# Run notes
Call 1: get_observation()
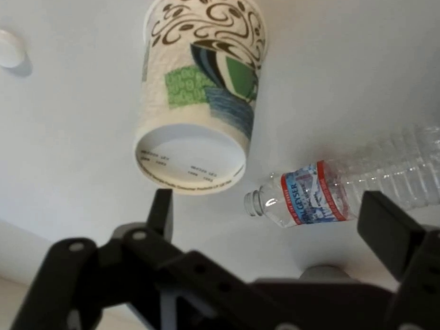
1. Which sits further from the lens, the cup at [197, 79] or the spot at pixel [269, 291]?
cup at [197, 79]
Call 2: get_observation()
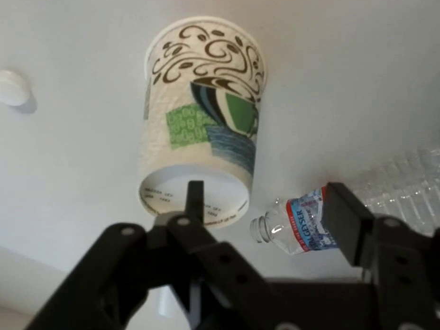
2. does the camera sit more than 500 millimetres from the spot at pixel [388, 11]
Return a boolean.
false
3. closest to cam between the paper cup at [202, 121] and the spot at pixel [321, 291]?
spot at pixel [321, 291]
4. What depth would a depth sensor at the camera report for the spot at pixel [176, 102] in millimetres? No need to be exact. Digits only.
182
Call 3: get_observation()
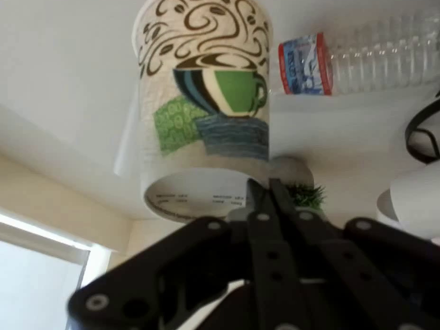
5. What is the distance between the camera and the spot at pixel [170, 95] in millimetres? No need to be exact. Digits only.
153
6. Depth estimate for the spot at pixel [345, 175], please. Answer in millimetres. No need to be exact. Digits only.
607
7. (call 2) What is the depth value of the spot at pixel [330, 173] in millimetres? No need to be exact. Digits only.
334
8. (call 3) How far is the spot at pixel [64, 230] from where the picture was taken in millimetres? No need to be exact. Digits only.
796
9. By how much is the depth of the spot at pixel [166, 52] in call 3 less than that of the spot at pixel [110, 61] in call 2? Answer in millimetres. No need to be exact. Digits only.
89
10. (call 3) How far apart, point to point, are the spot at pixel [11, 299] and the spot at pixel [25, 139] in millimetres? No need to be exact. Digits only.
401
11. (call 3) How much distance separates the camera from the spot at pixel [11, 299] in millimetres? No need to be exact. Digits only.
767
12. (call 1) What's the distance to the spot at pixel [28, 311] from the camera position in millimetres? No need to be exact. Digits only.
80
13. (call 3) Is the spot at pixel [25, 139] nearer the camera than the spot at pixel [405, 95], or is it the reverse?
spot at pixel [405, 95]
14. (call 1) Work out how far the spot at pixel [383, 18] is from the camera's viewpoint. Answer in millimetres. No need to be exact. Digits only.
236
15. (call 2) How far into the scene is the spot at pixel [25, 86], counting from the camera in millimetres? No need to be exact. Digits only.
263
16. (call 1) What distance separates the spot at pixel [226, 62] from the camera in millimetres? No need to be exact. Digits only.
184
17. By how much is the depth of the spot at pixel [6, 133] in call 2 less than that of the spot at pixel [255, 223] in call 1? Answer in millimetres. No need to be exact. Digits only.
144
